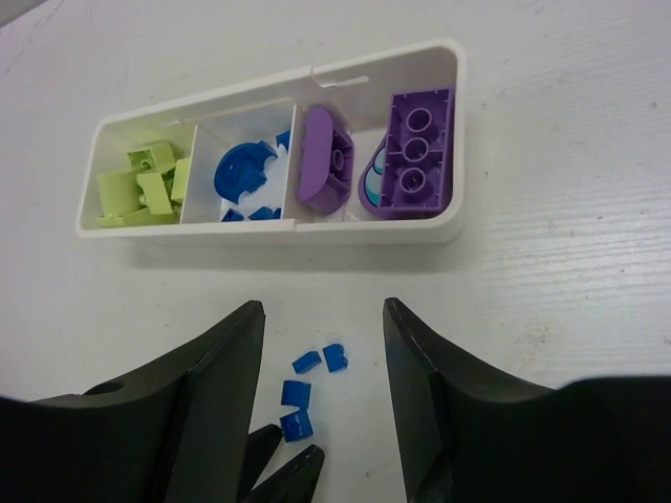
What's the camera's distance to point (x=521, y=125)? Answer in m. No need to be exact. Close to 0.24 meters.
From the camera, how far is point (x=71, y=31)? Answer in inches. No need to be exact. Depth: 20 inches.
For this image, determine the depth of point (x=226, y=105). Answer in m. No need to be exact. I'd say 0.28 meters.
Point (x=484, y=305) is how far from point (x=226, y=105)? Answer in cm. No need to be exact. roughly 21 centimeters
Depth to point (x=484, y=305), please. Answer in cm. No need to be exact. 23 centimeters or so.
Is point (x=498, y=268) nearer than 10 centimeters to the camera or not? no
